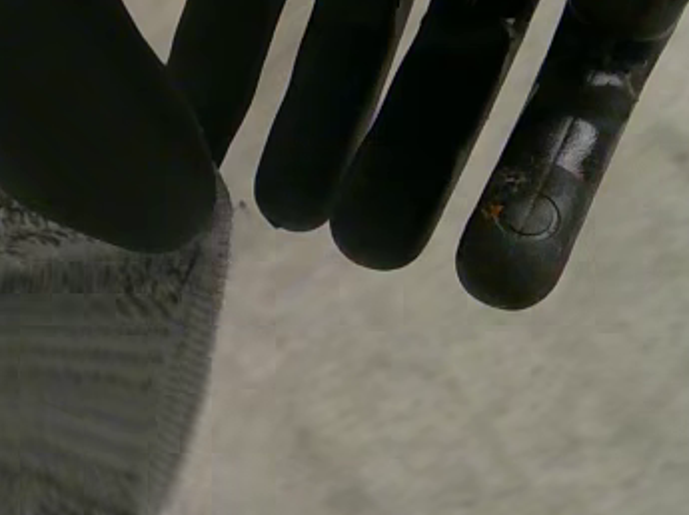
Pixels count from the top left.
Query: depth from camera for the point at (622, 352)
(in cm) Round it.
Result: About 68 cm from the camera.
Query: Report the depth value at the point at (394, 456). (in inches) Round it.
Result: Its depth is about 28 in.
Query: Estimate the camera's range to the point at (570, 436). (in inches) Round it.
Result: Close to 27 in.
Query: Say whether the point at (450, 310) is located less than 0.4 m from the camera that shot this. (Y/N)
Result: N
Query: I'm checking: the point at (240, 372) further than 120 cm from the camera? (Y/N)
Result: N
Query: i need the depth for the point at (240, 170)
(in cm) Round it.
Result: 74 cm or so.
